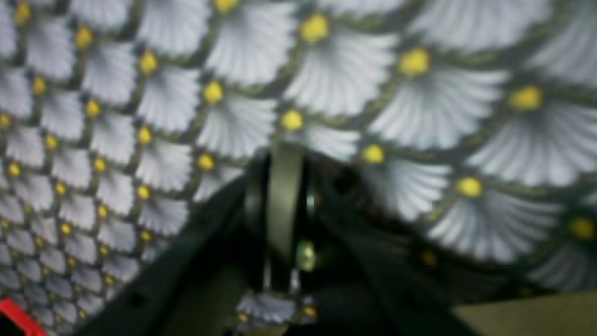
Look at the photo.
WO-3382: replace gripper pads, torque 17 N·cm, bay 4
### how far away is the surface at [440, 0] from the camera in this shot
82 millimetres

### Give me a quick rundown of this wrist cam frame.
The view is mostly filled by a surface with a repeating fan or scallop pattern. A dark, out-of-focus part, probably the gripper, reaches in from the bottom centre. There's also a small bright patch in the lower left corner and a plain patch at the lower right.

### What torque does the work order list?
17 N·cm

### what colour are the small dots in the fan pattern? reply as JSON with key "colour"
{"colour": "yellow"}

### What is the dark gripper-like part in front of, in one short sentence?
It is in front of the patterned surface.

